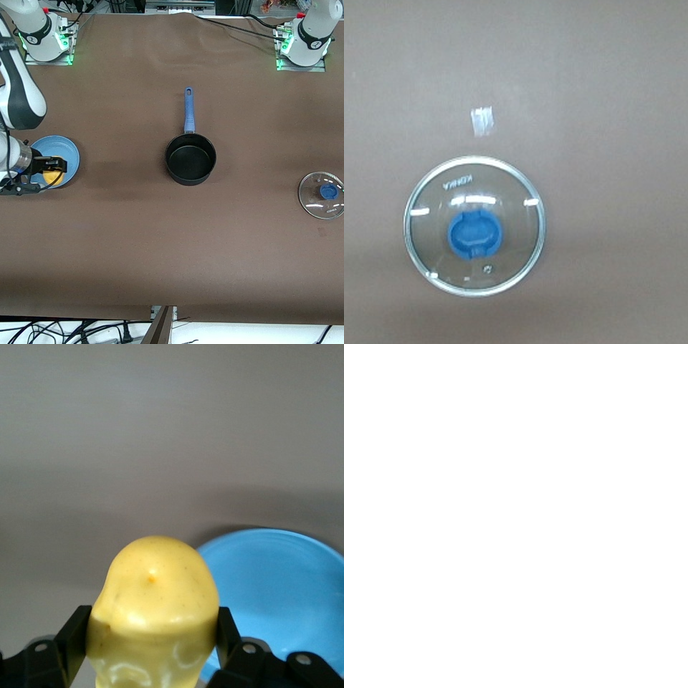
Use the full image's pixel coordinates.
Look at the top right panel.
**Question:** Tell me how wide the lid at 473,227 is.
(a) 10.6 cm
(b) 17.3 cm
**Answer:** b

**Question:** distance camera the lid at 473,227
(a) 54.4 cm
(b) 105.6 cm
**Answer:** a

